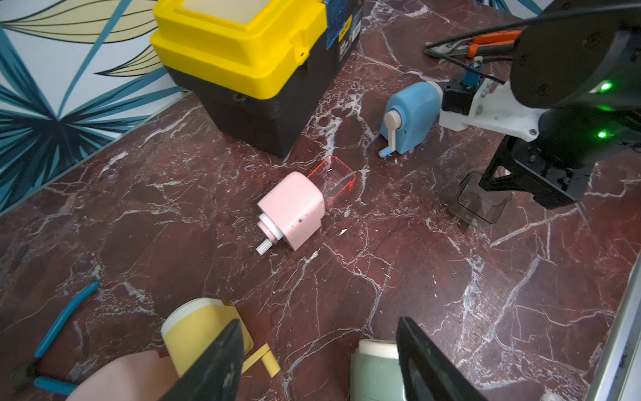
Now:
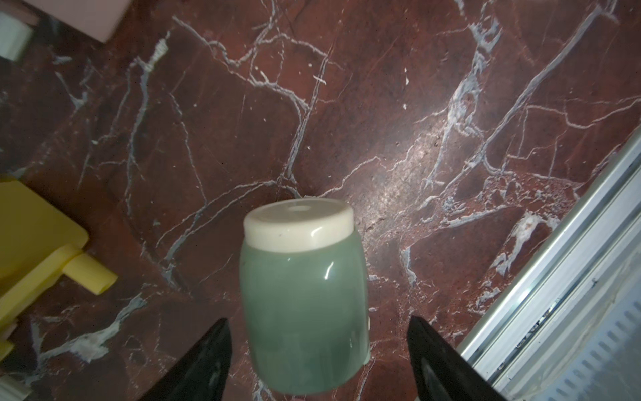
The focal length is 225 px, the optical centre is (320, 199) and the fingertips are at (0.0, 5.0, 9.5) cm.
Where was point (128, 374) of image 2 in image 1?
out of view
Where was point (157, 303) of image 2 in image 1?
out of view
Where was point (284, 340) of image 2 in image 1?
out of view
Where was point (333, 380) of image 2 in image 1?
out of view
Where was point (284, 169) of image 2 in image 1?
[366, 323]
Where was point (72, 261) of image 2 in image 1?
[266, 354]
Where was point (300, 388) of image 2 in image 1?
out of view
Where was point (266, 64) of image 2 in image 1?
[361, 266]
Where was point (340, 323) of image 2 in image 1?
out of view
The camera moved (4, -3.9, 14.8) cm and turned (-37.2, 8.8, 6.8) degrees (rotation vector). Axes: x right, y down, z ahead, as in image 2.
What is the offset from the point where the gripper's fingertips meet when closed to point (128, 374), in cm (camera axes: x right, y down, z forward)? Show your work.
Match in image 1: out of view, so can't triangulate
Depth ≈ 17.2 cm
Right of the camera ≈ -14.7 cm
Down from the camera ≈ 12.6 cm
Offset = (right, down, depth) − fingertips = (-14.7, 12.6, 17.2) − (0.0, 5.0, 9.5) = (-14.7, 7.6, 7.7) cm
Between the fingers? no
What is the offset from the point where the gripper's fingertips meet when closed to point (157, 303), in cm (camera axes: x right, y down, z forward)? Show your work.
Match in image 1: out of view, so can't triangulate
Depth ≈ 16.4 cm
Right of the camera ≈ -11.9 cm
Down from the camera ≈ 7.2 cm
Offset = (right, down, depth) − fingertips = (-11.9, 7.2, 16.4) − (0.0, 5.0, 9.5) = (-11.9, 2.2, 6.9) cm
Between the fingers? no
